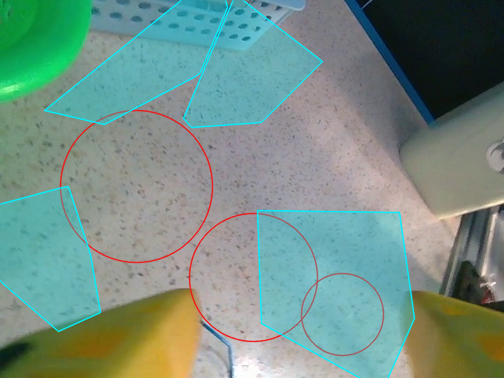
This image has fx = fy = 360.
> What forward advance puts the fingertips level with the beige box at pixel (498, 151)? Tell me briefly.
Estimated 0.315 metres.
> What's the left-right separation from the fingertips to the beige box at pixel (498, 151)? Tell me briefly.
Just about 0.226 metres to the right.
